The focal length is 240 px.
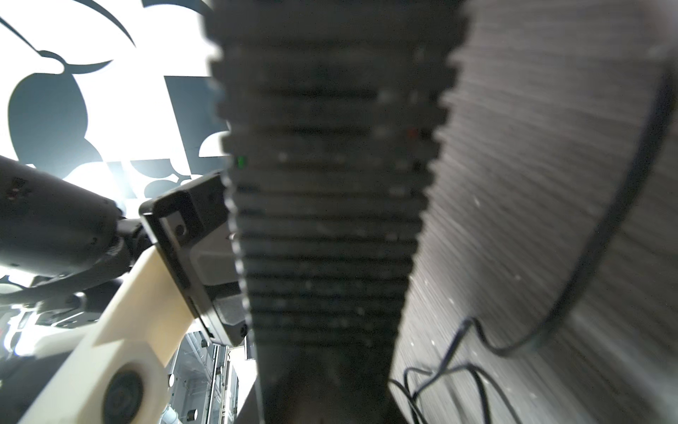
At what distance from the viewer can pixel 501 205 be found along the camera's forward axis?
0.288ft

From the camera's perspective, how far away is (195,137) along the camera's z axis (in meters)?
0.56

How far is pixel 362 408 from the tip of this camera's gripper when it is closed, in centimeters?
3.4

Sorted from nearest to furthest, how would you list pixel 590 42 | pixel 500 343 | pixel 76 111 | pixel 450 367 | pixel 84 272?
pixel 590 42
pixel 500 343
pixel 450 367
pixel 84 272
pixel 76 111

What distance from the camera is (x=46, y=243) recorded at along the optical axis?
0.451 feet

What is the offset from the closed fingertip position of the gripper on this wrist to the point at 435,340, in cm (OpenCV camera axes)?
(6.5, 1.7, 4.1)

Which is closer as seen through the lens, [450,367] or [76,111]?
[450,367]

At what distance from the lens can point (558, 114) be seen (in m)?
0.07

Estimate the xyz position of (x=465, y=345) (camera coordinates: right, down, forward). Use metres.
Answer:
(0.067, 0.058, 0.112)

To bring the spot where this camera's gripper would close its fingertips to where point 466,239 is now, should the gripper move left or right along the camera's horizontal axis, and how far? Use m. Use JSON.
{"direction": "right", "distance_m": 0.065}

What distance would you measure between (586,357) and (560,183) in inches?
1.82

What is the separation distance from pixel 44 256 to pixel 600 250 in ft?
0.82

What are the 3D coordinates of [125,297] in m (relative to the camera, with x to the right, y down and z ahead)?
(-0.089, 0.035, 0.106)

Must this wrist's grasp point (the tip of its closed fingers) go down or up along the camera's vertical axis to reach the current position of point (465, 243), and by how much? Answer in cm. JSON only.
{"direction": "up", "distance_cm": 3.8}

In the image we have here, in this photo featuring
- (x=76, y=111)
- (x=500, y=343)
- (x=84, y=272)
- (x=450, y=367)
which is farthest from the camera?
(x=76, y=111)

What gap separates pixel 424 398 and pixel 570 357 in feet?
0.35

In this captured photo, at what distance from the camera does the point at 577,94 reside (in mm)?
64

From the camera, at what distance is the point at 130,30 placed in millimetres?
437

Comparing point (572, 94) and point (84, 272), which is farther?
point (84, 272)

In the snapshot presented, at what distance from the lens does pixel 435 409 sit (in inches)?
5.53

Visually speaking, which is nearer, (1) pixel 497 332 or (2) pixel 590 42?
(2) pixel 590 42

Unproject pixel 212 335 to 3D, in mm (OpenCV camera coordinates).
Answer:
(-74, 75, 157)

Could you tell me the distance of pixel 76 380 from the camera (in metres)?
0.08

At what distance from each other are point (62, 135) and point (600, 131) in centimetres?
77.3

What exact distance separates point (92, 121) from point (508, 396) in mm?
733

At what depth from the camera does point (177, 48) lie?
0.47 m

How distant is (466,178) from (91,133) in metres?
0.71
